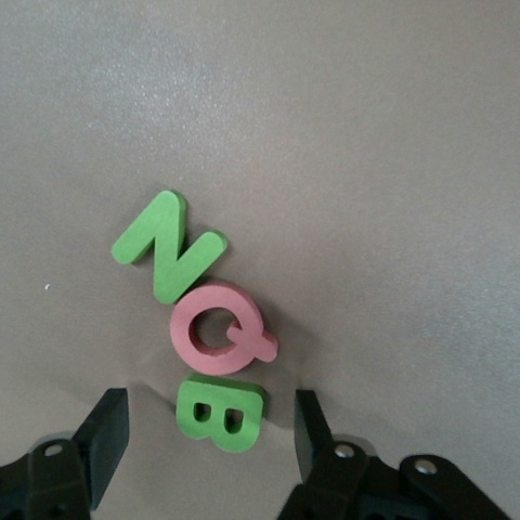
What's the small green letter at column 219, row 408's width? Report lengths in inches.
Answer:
Approximately 1.2 inches.
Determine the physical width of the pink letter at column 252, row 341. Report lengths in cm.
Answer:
Maybe 3.3 centimetres.
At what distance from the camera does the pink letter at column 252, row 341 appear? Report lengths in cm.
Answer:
Estimated at 14.7 centimetres.
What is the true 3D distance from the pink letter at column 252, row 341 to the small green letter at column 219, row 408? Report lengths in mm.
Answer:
Close to 29 millimetres.
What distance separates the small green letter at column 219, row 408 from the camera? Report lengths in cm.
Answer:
Close to 15.2 centimetres.
